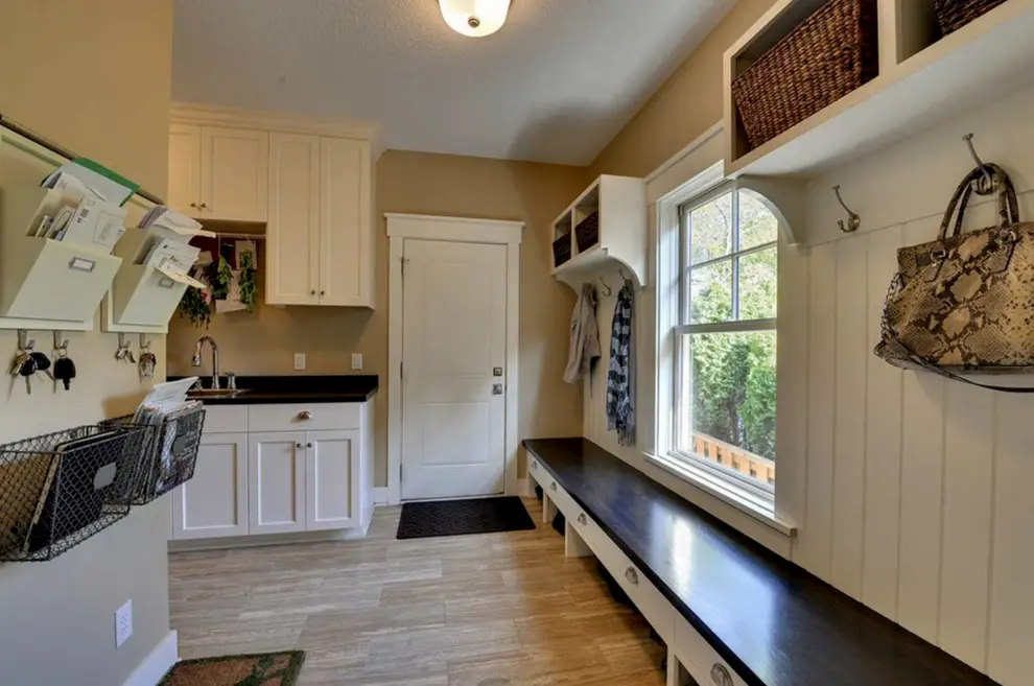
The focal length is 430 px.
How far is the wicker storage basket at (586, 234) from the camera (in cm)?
266.2
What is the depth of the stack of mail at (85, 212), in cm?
102.6
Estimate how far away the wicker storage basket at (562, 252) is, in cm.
316.6
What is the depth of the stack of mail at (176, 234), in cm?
138.1
